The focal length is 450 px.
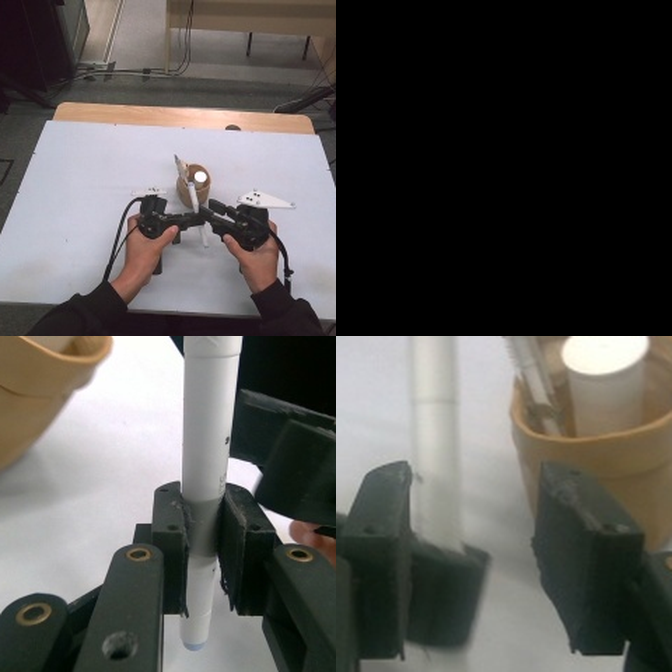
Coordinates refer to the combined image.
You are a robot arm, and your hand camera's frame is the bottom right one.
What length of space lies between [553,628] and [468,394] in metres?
0.192

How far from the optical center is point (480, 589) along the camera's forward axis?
0.112 metres

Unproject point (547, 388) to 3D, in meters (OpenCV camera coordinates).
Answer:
(0.017, -0.046, 0.181)

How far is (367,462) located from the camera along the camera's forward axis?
0.973ft

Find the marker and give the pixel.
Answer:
(433, 429)

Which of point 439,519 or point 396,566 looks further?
point 439,519

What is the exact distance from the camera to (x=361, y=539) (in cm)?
6.9

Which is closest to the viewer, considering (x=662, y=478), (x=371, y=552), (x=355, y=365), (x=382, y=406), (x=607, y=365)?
(x=371, y=552)

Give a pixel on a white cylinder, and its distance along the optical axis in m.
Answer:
(605,370), 0.144 m

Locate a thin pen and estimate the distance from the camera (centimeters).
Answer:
(515,340), 17.2 centimeters

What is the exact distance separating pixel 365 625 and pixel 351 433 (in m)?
0.278

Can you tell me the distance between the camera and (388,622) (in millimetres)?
72

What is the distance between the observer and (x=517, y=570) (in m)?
0.216

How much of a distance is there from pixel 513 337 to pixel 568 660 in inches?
5.07

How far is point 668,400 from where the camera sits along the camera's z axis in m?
0.193

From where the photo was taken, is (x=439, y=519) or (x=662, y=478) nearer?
(x=439, y=519)

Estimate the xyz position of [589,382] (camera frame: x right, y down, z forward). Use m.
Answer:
(0.027, -0.039, 0.148)

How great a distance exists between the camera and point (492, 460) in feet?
0.891

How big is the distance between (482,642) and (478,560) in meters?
0.089

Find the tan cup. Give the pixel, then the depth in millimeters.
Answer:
[625, 451], 154 millimeters

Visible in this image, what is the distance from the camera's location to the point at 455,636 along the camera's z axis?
109 mm
